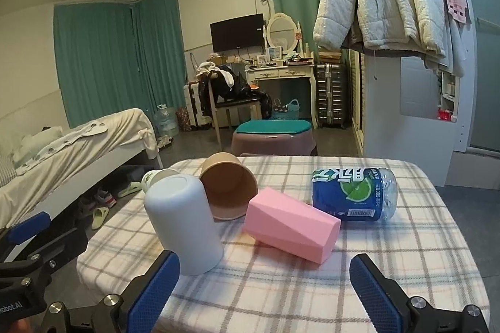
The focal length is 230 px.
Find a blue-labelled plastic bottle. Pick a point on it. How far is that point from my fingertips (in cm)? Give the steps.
Where the fingertips would meet: at (267, 252), depth: about 12.9 cm
Blue-labelled plastic bottle: at (355, 194), depth: about 25.5 cm
Forward = object depth - fingertip depth = 25.5 - 12.9 = 12.6 cm
Right of the fingertips: about 10.6 cm
Down from the fingertips: about -3.2 cm
Distance = sqrt(forward^2 + right^2 + down^2) = sqrt(12.6^2 + 10.6^2 + (-3.2)^2) = 16.8 cm
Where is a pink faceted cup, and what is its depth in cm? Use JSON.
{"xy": [291, 229], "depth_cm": 22.5}
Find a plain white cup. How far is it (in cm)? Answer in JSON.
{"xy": [183, 223], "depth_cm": 20.9}
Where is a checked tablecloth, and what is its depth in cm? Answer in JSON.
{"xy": [302, 293], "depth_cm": 20.7}
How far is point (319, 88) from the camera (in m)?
2.120
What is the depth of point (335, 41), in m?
0.782
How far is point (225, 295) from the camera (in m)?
0.214
